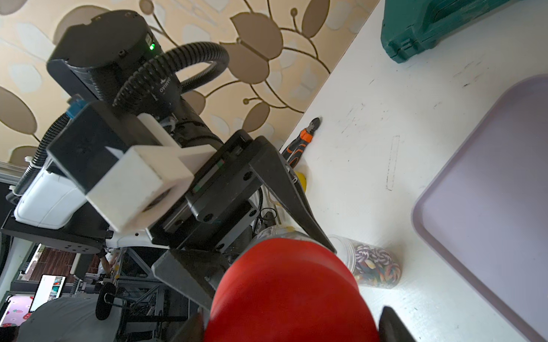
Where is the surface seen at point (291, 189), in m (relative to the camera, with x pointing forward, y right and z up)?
(0.180, 0.013, -0.013)

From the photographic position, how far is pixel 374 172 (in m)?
0.423

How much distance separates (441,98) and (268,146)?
0.319 metres

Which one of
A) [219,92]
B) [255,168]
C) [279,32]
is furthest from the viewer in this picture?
[219,92]

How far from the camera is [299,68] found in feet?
2.235

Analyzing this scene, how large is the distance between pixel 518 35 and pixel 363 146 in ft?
0.775

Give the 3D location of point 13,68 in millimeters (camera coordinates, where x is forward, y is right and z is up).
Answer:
(567, -559, 203)

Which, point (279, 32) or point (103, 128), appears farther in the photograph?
point (279, 32)

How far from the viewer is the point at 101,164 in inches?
4.49

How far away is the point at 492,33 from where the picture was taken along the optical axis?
33.4 centimetres

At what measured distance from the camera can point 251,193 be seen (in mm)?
201

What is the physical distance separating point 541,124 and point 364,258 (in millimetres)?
233

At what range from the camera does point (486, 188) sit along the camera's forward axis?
283 millimetres

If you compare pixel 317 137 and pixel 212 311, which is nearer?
pixel 212 311

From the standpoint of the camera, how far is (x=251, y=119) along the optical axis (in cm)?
74.3

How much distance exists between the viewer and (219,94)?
68.0 centimetres

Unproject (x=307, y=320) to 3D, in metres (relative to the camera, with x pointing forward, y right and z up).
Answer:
(0.085, 0.012, -0.049)

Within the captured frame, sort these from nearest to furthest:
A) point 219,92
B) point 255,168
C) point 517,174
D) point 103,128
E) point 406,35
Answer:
1. point 103,128
2. point 255,168
3. point 517,174
4. point 406,35
5. point 219,92

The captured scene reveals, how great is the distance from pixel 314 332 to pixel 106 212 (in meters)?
0.098

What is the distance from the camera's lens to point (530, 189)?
250 millimetres

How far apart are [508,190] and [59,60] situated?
0.429 meters

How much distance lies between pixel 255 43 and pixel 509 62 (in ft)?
1.615

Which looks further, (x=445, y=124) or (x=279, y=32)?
(x=279, y=32)
